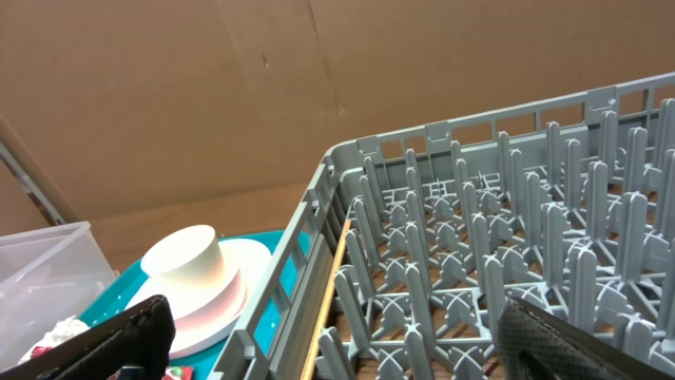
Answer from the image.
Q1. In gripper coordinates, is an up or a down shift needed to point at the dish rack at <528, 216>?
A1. Down.

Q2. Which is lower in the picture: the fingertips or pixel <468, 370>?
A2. Pixel <468, 370>.

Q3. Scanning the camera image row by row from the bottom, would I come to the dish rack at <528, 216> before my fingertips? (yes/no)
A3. No.

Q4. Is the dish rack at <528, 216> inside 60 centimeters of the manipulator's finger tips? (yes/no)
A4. Yes.

